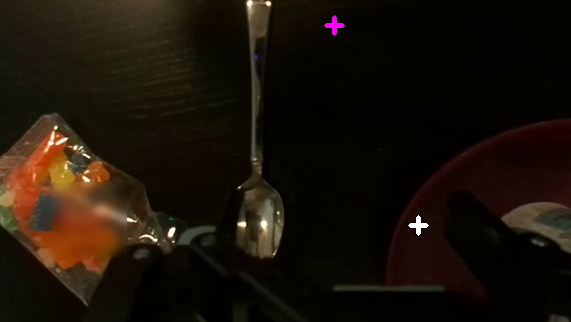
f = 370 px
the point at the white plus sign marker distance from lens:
23.2 cm.
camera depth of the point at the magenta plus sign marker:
20.3 cm.
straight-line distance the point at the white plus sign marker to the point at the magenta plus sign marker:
12.9 cm.
